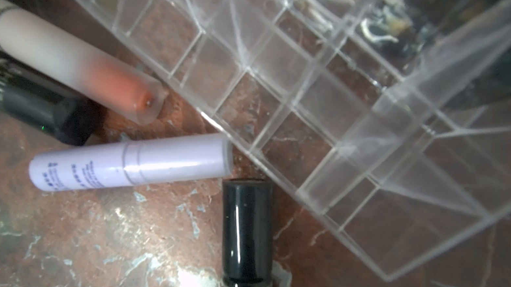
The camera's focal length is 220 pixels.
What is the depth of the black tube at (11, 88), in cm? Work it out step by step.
Actual size: about 1.9 cm
Edges: (0, 110), (23, 66)
Size in pixels = sqrt((23 - 0)^2 + (110 - 66)^2) = 50 px
Distance from the camera = focal length * actual size / size in pixels = 220 * 1.9 / 50 = 8.4 cm
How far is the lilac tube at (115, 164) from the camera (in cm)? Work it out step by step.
Actual size: about 8.2 cm
Edges: (28, 173), (231, 154)
Size in pixels = sqrt((231 - 28)^2 + (173 - 154)^2) = 204 px
Distance from the camera = focal length * actual size / size in pixels = 220 * 8.2 / 204 = 8.8 cm
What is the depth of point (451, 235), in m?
0.090
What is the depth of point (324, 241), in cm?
9.5
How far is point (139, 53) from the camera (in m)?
0.097
